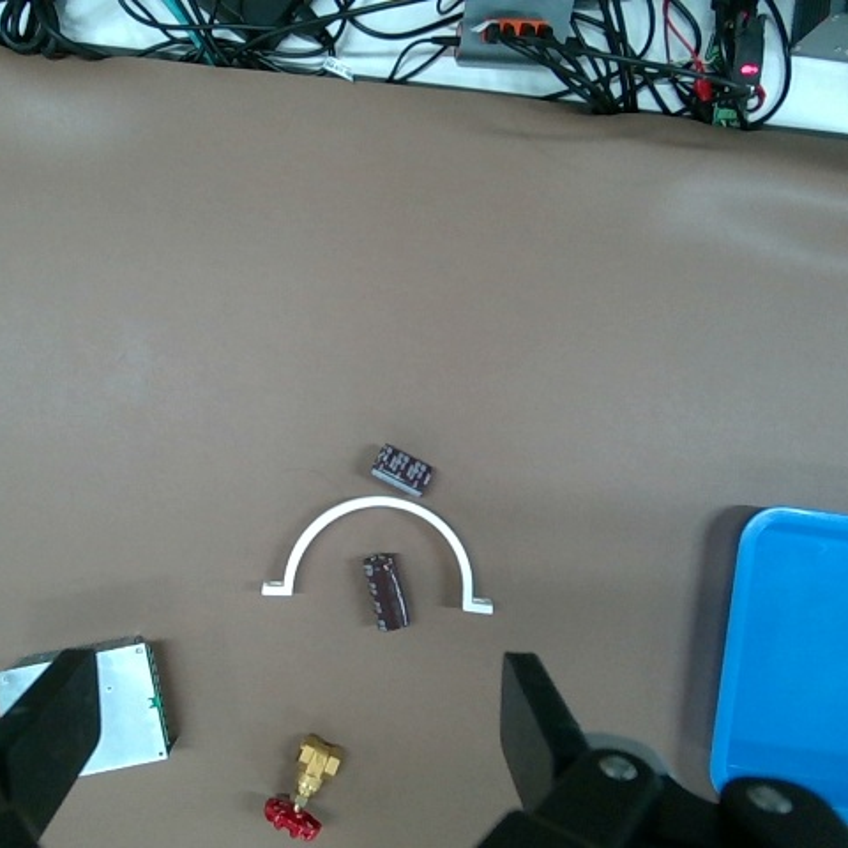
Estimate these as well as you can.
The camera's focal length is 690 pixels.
Operator: Distance the end effector must still advance to draw level with the white curved bracket located at (276, 587)?
A. 59.2 centimetres
B. 41.1 centimetres
Robot: B
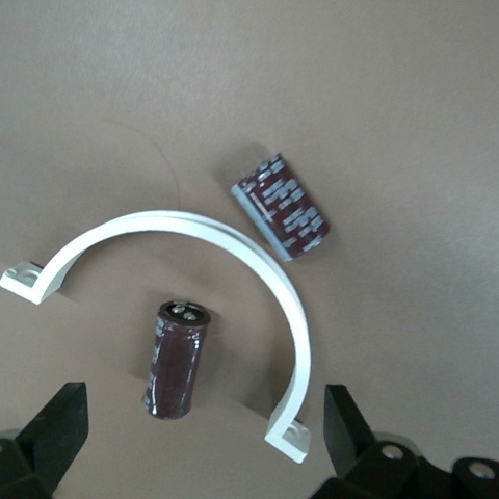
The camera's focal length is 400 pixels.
Operator: Distance the end effector must still advance to draw level with the white curved bracket located at (30, 281)?
A. 6.6 centimetres
B. 4.0 centimetres
Robot: A
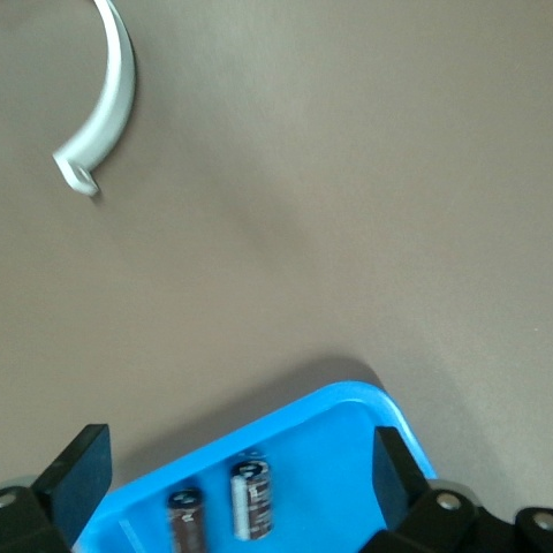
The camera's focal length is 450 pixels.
Operator: Distance the end effector must still advance to draw level with the dark brown cylindrical electrolytic capacitor located at (186, 504)?
A. 8.4 centimetres
B. 50.7 centimetres
C. 27.8 centimetres
D. 15.3 centimetres
Robot: D
